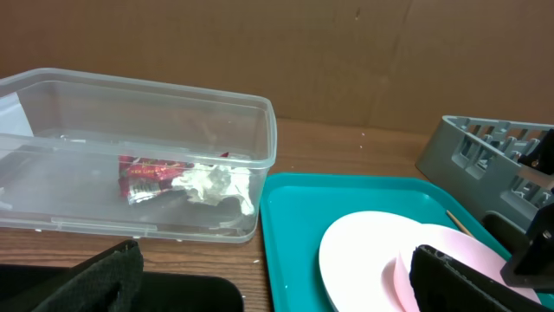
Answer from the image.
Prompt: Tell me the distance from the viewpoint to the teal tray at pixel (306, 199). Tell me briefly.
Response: The teal tray sits 15.3 in from the camera.

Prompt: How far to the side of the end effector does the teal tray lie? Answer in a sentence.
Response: Laterally, the teal tray lies away from the gripper tips by 1.6 in right.

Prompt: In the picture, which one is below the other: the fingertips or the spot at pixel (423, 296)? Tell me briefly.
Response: In the picture, the spot at pixel (423, 296) is below the fingertips.

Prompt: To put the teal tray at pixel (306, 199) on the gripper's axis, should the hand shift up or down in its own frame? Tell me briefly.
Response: Shift down.

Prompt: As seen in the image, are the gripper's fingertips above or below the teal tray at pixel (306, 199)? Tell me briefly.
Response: In the image, the gripper's fingertips are below the teal tray at pixel (306, 199).

